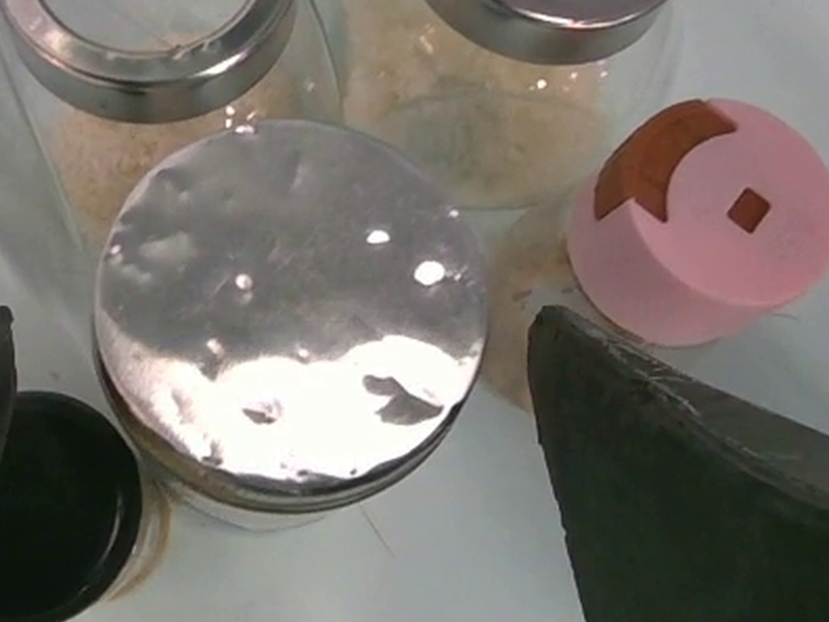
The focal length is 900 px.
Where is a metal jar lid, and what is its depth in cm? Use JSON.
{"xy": [289, 277], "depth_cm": 12.8}
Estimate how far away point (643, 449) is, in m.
0.10
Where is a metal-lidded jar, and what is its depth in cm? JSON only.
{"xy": [153, 15], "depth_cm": 19.8}
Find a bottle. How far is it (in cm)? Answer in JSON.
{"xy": [689, 239], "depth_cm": 18.2}
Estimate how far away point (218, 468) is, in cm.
11.8
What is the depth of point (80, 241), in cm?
28.3
